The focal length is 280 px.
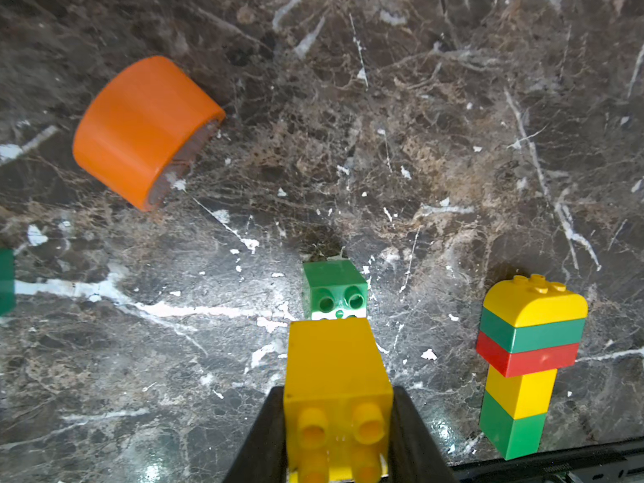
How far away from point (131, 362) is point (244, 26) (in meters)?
0.191

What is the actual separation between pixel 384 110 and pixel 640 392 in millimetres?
395

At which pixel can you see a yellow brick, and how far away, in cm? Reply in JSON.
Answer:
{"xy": [337, 370], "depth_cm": 8.8}

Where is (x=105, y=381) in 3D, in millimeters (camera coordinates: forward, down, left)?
(177, 80, 132)

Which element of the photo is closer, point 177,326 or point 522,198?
point 177,326

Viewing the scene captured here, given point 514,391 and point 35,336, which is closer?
point 35,336

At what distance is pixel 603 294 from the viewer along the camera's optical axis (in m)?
0.239

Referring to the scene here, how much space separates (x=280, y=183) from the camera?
6.59 inches

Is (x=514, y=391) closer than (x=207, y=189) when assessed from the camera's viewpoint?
No

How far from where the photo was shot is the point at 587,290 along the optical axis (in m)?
0.234

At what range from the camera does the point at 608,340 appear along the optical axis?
0.837 feet

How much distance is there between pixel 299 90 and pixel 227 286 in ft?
0.381

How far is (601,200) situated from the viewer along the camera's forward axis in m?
0.213

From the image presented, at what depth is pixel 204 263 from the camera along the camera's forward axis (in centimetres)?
17.1

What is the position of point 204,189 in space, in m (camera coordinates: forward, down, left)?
(0.161, -0.027, 0.065)

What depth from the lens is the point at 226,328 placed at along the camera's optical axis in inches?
7.21

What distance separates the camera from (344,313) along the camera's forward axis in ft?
0.491

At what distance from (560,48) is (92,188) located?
0.957 ft
